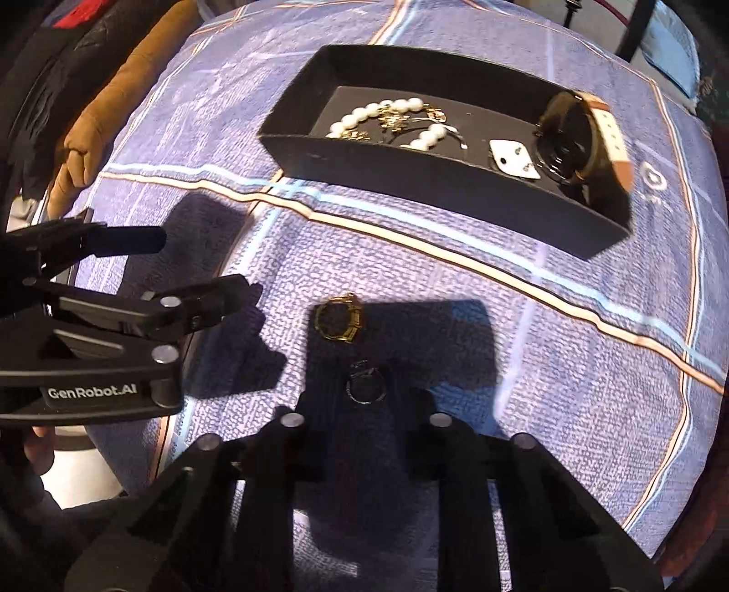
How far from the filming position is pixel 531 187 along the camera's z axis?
0.10m

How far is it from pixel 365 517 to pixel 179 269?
188 mm

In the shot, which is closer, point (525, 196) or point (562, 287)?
point (525, 196)

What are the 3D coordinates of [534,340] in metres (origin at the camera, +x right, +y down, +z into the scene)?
(0.087, 0.023, 0.123)

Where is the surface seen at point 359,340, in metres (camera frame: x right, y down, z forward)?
(-0.002, 0.022, 0.134)

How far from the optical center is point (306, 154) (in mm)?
134

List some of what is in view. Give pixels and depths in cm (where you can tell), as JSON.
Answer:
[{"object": "pearl bracelet", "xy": [378, 109]}, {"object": "silver ring", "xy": [365, 385]}, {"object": "black open box", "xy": [410, 176], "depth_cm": 12.5}, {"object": "gold ring", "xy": [340, 319]}, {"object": "white earring card", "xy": [513, 162], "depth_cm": 13.8}, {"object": "watch", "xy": [579, 137], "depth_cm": 12.9}]

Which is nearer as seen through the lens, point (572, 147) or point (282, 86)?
point (572, 147)

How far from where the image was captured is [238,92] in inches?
7.55

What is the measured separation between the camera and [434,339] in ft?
0.42

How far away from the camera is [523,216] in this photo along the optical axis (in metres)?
0.12

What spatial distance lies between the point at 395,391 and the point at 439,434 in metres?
0.03

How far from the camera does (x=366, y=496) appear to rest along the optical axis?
113 mm

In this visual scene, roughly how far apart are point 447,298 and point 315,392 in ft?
0.25

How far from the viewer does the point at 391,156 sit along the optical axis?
116 millimetres

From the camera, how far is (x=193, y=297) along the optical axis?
0.289ft

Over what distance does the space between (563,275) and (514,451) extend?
0.11 meters

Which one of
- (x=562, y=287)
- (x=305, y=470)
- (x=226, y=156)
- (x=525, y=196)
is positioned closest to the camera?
(x=305, y=470)
